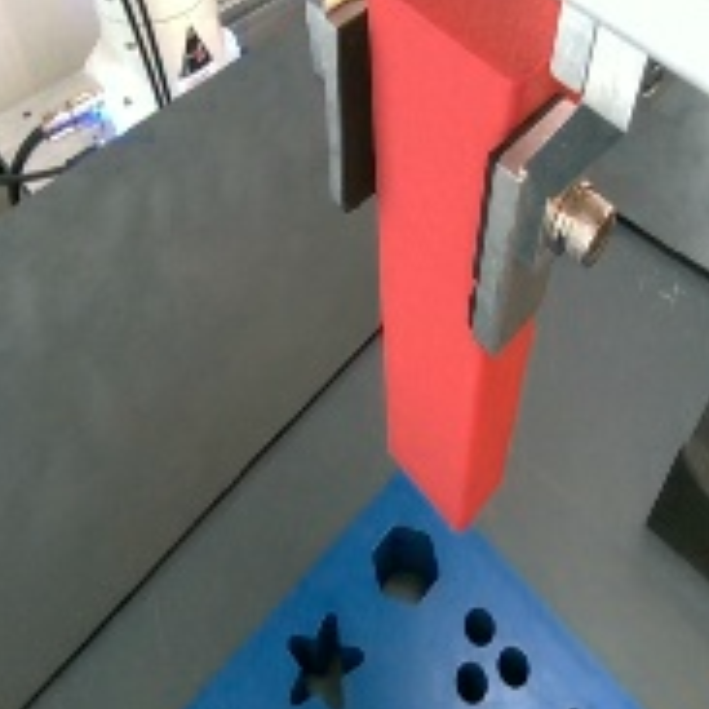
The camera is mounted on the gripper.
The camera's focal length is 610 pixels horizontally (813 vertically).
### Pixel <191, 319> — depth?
Around 465 millimeters.

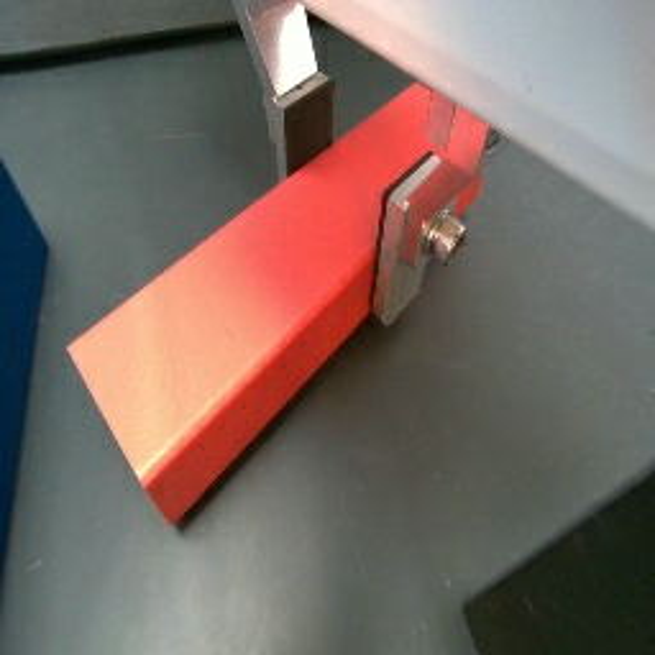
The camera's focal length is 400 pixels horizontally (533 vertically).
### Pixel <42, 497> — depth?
Around 116 millimeters.

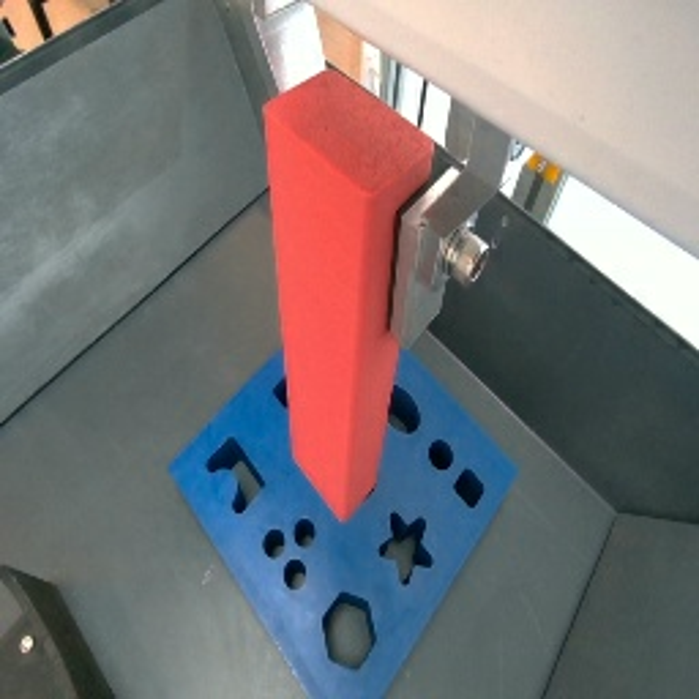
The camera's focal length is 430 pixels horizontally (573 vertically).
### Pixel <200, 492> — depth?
Around 377 millimeters.

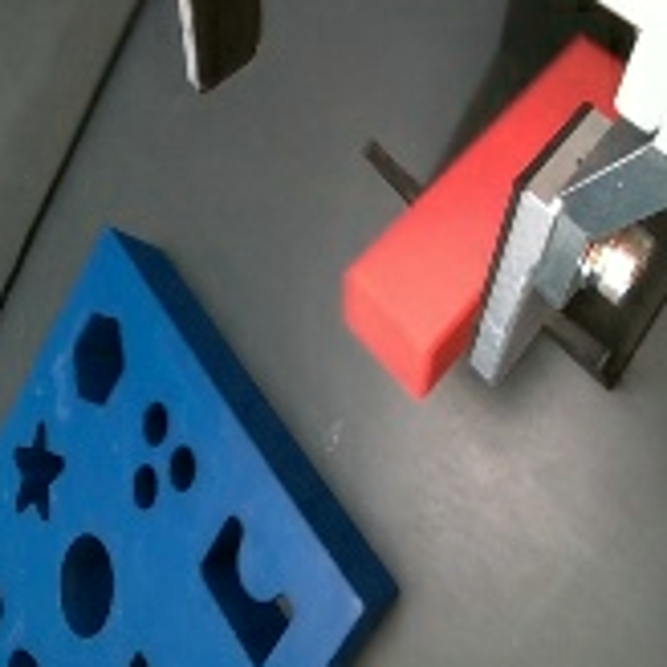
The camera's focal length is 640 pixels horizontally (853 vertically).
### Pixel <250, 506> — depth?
Around 318 millimeters.

